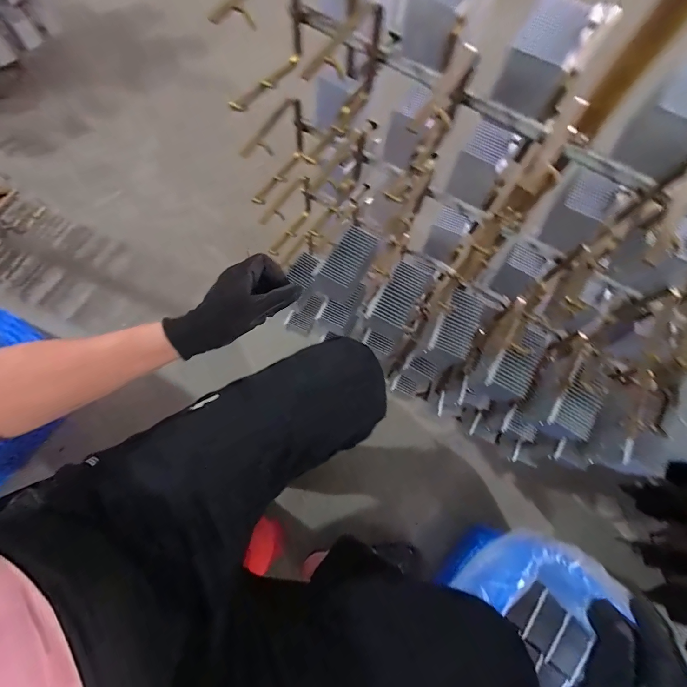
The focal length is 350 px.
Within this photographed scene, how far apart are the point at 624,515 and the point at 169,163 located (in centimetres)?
160.2

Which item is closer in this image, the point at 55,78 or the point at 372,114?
the point at 372,114

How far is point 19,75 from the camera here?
119.0 cm

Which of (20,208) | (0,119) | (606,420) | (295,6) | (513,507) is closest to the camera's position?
(295,6)

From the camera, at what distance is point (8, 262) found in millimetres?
970

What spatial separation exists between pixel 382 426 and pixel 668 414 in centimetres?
58.2

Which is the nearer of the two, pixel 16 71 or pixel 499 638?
pixel 499 638

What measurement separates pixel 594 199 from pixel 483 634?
48.4 cm

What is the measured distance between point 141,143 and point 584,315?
1.399m

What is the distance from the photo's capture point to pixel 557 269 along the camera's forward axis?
408 millimetres

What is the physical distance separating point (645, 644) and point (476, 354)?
348 mm

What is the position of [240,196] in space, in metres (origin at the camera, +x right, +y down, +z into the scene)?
(-0.296, -0.420, 0.988)

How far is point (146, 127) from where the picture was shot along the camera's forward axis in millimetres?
1195

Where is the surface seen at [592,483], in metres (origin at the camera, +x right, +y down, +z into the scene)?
(0.533, 0.300, 0.739)

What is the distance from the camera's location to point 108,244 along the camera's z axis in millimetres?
991

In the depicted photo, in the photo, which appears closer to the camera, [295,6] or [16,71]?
[295,6]

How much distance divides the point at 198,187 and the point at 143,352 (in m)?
0.893

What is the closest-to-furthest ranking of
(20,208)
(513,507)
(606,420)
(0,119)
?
(606,420) → (513,507) → (20,208) → (0,119)

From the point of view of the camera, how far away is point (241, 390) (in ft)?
1.379

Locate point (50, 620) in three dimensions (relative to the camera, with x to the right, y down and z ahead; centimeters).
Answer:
(-22.0, 20.9, 25.9)

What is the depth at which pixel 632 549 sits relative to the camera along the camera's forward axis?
70.6cm

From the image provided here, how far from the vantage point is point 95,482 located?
37.8cm

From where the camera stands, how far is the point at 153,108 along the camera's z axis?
1.206m
